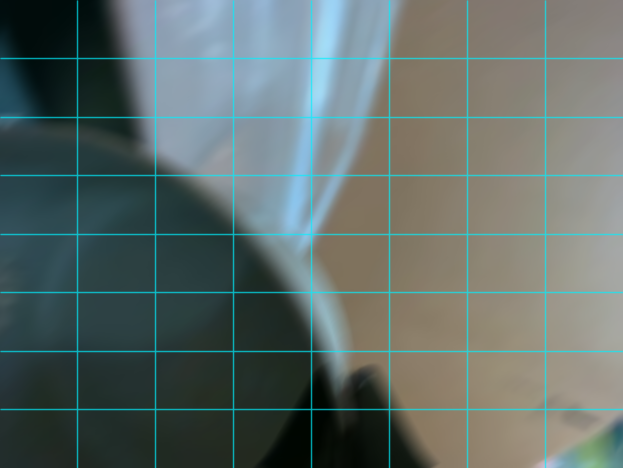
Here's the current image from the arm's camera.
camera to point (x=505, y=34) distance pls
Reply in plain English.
From where the picture was taken, point (x=505, y=34) is about 461 millimeters away.
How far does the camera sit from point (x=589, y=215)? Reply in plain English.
The camera sees point (x=589, y=215) at a depth of 568 millimeters.
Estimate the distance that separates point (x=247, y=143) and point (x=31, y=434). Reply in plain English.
Point (x=247, y=143) and point (x=31, y=434) are 319 millimeters apart.
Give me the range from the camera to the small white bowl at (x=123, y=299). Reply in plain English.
Seen from the camera, the small white bowl at (x=123, y=299) lies at a depth of 118 millimeters.
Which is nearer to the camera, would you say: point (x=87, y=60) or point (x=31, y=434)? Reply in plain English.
Between point (x=87, y=60) and point (x=31, y=434), the one more in the foreground is point (x=31, y=434).
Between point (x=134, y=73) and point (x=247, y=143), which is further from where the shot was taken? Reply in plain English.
In this photo, of point (x=247, y=143) and point (x=134, y=73), the more distant one is point (x=247, y=143).
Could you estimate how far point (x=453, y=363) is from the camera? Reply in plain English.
The distance from the camera to point (x=453, y=363) is 897 millimeters.
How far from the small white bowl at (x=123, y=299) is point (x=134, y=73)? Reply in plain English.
The distance separating point (x=134, y=73) and the small white bowl at (x=123, y=299) is roughly 146 millimeters.
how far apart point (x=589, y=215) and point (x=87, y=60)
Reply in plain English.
Point (x=589, y=215) and point (x=87, y=60) are 624 millimeters apart.
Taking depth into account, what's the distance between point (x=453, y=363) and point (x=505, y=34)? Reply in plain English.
The segment joining point (x=453, y=363) and point (x=505, y=34) has a length of 676 millimeters.
